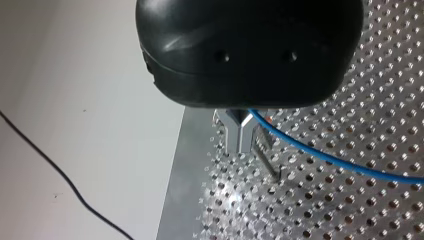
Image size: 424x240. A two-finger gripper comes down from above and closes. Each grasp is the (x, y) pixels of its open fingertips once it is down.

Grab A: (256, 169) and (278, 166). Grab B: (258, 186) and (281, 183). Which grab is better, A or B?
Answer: A

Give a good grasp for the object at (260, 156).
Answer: [[252, 168], [277, 155]]

